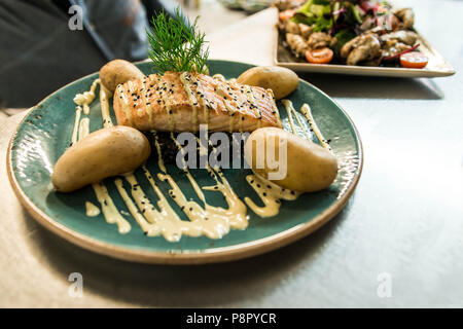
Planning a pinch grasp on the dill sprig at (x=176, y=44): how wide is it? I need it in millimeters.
About 60 mm, judging by the image.
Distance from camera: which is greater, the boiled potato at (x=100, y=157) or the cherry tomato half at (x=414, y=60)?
The more distant is the cherry tomato half.
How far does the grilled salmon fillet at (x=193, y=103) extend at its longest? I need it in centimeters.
Around 14.0 cm, longest side.
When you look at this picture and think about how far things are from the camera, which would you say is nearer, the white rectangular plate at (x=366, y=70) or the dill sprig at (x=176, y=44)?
That's the dill sprig.
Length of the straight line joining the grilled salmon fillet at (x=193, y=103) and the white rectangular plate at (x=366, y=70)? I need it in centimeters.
approx 22.8 cm
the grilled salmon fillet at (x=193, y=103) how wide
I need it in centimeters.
That'd be about 4.9 cm.
